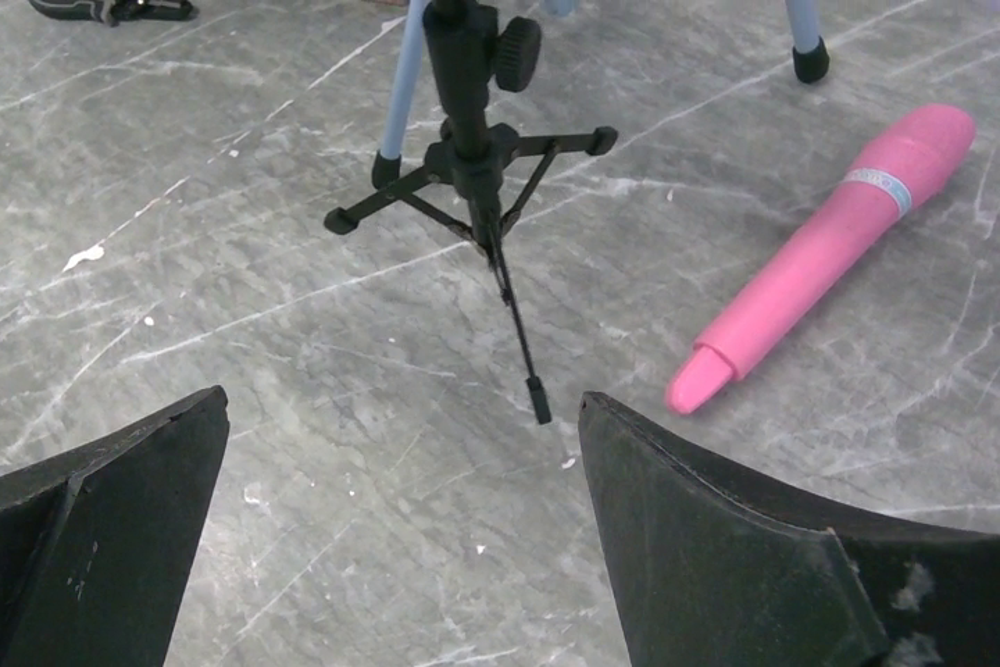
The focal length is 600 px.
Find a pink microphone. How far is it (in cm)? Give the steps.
Location: (903, 167)
Endpoints: (667, 395), (962, 110)
Size in the image = √((962 - 667)² + (395 - 110)²) = 410 px
True size ≈ 23.2 cm
Distance = focal length · true size / size in the image = 600 · 23.2 / 410 = 34.0 cm
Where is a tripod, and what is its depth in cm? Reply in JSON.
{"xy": [474, 54], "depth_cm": 19.4}
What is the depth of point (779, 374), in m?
0.338
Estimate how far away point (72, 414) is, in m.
0.395
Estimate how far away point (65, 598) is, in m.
0.083
